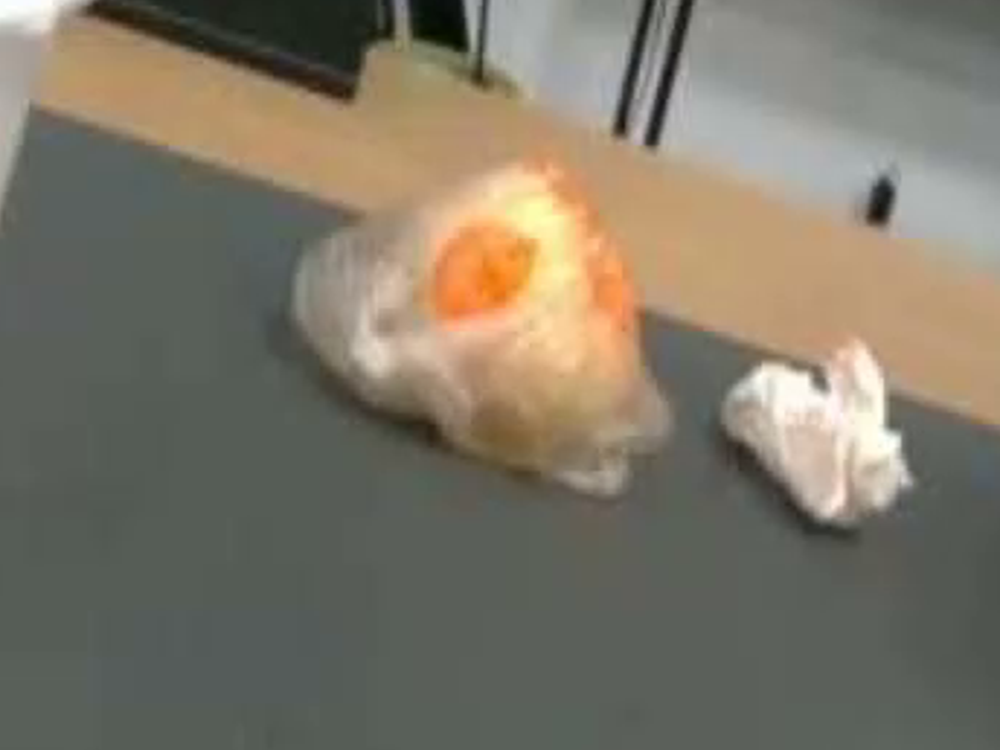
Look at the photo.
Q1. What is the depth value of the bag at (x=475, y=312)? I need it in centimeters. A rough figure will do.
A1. 39cm

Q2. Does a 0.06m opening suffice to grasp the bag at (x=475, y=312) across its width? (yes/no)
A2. no

